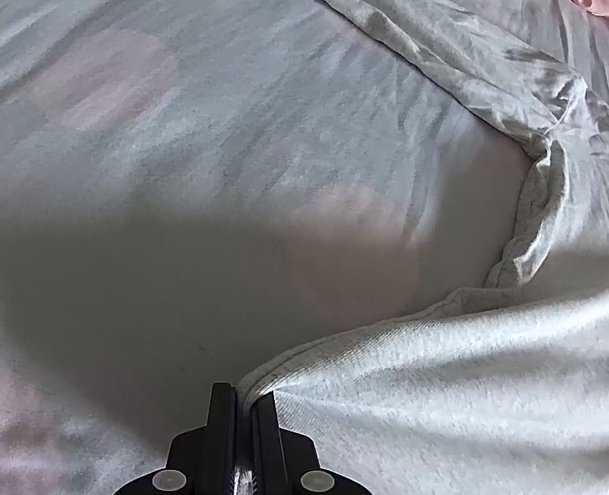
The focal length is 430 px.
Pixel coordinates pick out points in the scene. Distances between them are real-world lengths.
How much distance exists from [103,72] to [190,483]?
188mm

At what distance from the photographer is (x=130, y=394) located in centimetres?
14.3

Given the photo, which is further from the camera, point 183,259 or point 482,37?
point 482,37

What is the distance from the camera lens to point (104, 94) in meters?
0.18

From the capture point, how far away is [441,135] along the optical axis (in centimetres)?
24.8

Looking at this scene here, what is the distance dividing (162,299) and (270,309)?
0.04m

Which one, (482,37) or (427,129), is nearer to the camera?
(427,129)

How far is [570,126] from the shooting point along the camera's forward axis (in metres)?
0.33

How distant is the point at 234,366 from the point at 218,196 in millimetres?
72

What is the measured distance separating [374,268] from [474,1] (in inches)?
12.41

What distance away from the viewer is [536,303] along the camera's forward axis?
19.8 centimetres

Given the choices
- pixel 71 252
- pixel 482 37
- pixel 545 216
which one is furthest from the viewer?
pixel 482 37

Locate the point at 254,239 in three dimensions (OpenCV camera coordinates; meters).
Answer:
(-0.021, -0.004, 0.181)

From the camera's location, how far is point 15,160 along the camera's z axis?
0.497 ft

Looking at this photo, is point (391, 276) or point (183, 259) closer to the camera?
point (183, 259)

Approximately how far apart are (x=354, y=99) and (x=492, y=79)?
0.14 m

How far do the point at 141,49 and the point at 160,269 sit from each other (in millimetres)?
119

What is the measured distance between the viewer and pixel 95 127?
0.17 meters

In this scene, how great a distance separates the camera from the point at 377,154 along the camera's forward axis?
22.2 centimetres

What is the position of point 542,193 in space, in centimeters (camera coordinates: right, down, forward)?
(16.3, -3.9, 25.9)

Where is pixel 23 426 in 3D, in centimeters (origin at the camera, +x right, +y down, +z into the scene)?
(-10.1, 6.4, 12.1)

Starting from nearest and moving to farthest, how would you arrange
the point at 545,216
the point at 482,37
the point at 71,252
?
the point at 71,252 → the point at 545,216 → the point at 482,37

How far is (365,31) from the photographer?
26.0 cm
